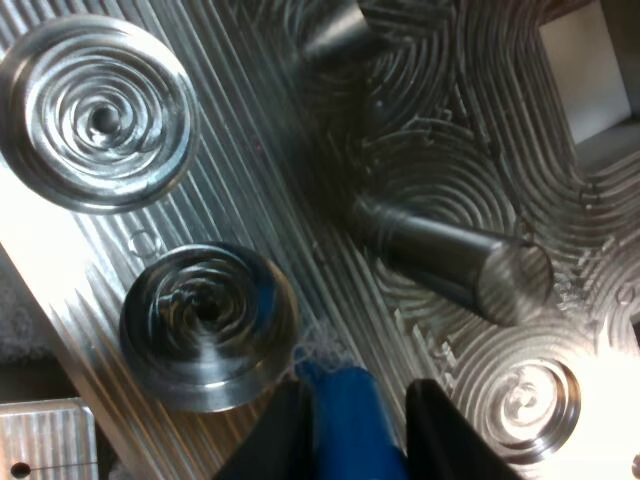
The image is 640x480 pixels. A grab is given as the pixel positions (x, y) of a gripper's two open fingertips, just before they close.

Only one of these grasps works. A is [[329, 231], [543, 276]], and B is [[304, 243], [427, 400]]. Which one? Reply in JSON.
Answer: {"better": "A", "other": "slips"}

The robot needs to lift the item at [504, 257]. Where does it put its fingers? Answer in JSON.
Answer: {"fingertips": [[406, 332], [475, 175]]}

